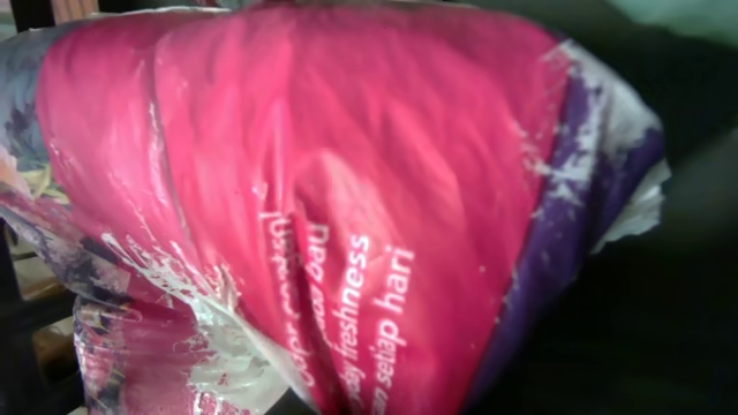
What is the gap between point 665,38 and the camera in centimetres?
8.5

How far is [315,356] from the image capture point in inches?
2.57
